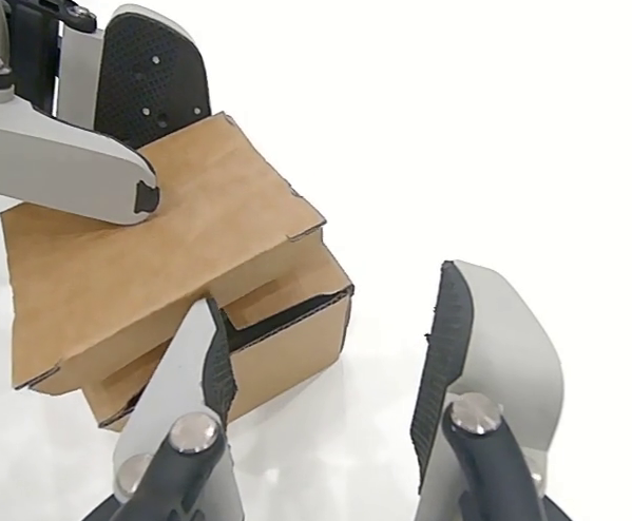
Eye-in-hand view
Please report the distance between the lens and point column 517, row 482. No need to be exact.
about 0.07 metres
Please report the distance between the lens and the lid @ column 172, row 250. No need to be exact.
about 0.15 metres
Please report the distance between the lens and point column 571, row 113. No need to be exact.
about 0.28 metres
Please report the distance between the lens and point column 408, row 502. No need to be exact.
about 0.21 metres
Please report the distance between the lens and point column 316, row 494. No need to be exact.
about 0.21 metres
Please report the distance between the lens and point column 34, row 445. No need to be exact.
about 0.22 metres
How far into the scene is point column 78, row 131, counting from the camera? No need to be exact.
about 0.14 metres
